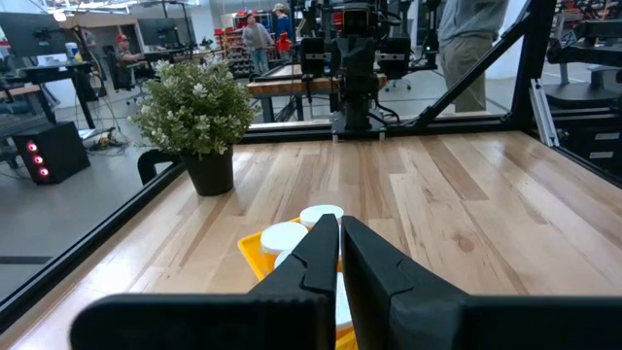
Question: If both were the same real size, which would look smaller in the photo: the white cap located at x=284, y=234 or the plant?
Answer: The plant

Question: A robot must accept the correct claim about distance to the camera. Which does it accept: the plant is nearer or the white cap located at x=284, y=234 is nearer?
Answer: The white cap is nearer

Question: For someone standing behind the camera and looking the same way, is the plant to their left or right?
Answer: Left

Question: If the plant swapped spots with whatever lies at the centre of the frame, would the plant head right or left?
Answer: Right

